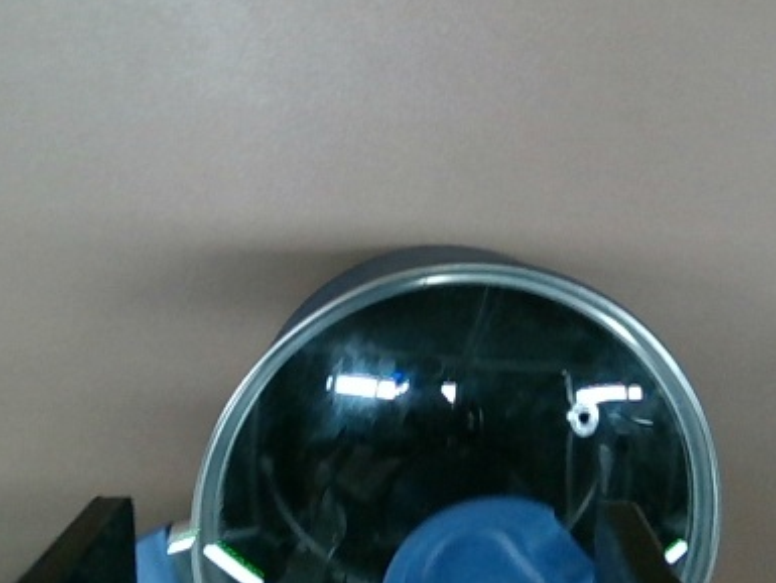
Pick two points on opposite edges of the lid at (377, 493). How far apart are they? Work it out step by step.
Real span ~ 17.4 cm
Edge pixels: (195, 568), (678, 370)
Span in pixels = sqrt((678 - 195)**2 + (568 - 370)**2) = 522 px
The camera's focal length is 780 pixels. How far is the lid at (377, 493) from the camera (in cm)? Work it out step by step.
Distance from the camera = focal length * real span / span in pixels = 780 * 17.4 / 522 = 26.0 cm
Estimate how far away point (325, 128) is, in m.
0.317
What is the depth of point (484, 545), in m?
0.209
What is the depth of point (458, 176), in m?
0.324
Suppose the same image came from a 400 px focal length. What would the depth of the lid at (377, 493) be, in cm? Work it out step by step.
Distance from the camera = focal length * real span / span in pixels = 400 * 17.4 / 522 = 13.3 cm
